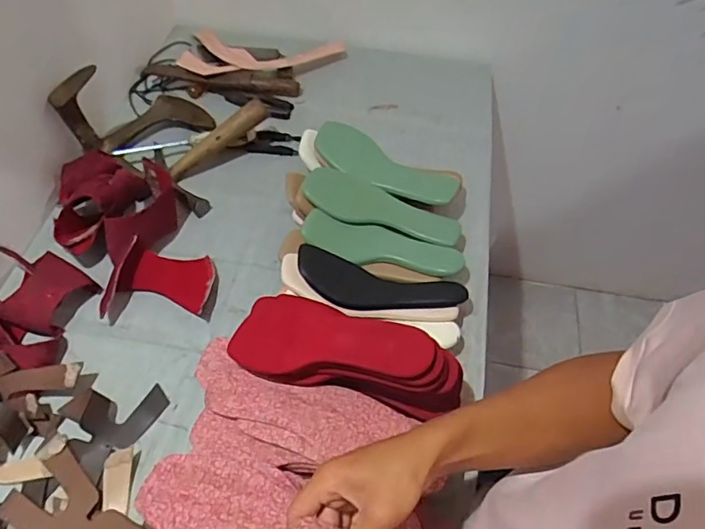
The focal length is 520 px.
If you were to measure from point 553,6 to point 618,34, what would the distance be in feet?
0.844

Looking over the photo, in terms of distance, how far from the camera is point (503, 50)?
3.673 ft

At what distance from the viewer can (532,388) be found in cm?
44.2

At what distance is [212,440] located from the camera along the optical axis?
58.6 centimetres

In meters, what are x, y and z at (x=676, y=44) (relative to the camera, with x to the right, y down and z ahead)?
(0.769, -0.522, 1.249)

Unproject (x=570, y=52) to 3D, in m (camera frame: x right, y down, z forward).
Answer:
(0.490, -0.476, 1.181)

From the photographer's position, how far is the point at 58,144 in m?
0.840

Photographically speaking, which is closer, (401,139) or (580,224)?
(401,139)

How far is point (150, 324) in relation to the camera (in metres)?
0.725

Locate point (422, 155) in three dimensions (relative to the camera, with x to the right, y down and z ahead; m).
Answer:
(0.137, -0.214, 1.028)

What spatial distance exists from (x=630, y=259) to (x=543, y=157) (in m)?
0.518

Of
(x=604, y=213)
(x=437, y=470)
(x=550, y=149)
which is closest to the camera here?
(x=437, y=470)

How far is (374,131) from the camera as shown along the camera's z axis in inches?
41.10

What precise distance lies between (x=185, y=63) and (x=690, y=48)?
1.168 meters

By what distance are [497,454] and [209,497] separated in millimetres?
302

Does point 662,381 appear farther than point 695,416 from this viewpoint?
Yes

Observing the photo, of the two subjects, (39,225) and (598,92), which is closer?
(39,225)

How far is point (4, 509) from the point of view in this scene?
22.44 inches

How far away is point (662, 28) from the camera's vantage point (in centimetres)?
119.6

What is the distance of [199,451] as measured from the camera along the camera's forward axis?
1.840 feet

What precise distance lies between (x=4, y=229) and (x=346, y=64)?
0.715 meters

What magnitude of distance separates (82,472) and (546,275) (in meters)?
1.482

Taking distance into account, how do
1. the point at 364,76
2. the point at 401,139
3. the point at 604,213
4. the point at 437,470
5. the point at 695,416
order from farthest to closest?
the point at 604,213
the point at 364,76
the point at 401,139
the point at 437,470
the point at 695,416
